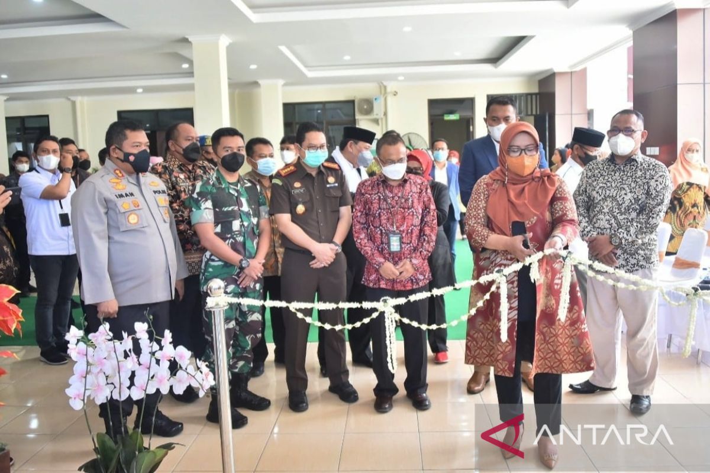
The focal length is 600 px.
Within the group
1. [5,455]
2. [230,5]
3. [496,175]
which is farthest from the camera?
[230,5]

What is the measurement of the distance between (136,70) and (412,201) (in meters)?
10.6

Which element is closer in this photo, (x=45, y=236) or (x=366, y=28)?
(x=45, y=236)

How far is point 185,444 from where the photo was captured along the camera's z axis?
296 cm

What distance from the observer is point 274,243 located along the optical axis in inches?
156

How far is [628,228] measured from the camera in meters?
3.10

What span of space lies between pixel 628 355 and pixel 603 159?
1.05 m

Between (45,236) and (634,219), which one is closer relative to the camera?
(634,219)

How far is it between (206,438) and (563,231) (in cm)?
200

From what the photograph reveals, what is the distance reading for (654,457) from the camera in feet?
8.69

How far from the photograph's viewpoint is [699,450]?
2.70m

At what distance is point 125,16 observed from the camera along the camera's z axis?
7.06 m

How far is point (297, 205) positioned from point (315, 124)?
1.78 feet

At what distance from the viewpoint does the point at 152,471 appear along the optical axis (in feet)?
6.58

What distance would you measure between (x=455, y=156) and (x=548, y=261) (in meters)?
9.27

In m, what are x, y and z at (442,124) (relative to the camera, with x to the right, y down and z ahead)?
(2.07, -2.66, 14.25)

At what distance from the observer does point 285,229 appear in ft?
10.7

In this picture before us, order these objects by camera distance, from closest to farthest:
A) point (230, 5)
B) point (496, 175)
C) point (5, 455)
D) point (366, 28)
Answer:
point (5, 455) < point (496, 175) < point (230, 5) < point (366, 28)

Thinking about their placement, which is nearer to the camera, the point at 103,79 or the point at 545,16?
the point at 545,16

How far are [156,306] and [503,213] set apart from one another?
1726 mm

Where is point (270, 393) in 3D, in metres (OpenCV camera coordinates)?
(-0.51, 0.95, 3.64)

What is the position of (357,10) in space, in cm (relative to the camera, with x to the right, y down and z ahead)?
(3, -287, 761)

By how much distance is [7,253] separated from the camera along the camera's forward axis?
5289 mm
